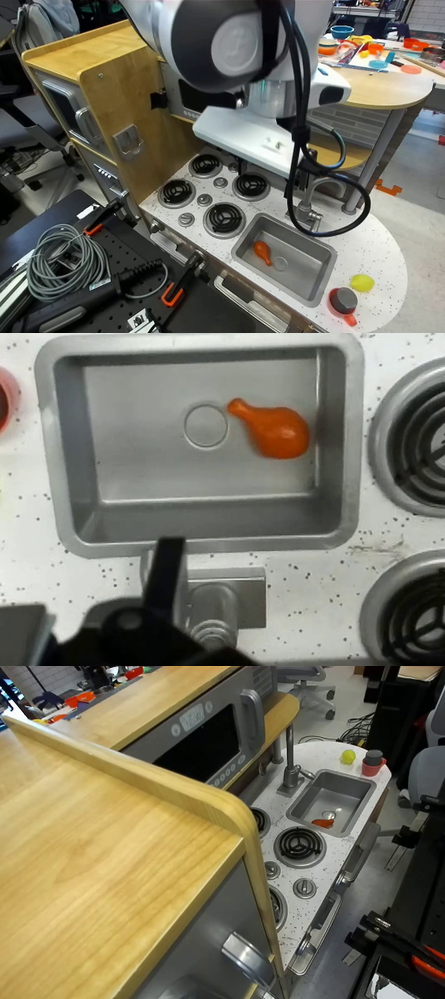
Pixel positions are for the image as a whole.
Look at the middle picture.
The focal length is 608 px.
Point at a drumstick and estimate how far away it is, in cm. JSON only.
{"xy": [276, 430], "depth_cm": 51.2}
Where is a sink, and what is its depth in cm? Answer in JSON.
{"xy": [149, 459], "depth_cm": 56.7}
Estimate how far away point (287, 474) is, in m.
0.549
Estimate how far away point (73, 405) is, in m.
0.519
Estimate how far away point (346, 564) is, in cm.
49.9
